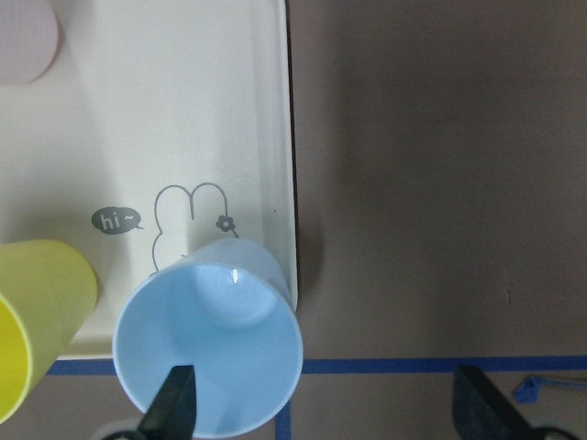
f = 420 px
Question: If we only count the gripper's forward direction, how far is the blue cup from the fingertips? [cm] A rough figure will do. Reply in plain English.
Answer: The blue cup is 8 cm ahead.

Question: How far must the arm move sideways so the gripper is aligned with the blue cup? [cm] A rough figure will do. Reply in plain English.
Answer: 6 cm to the left or so.

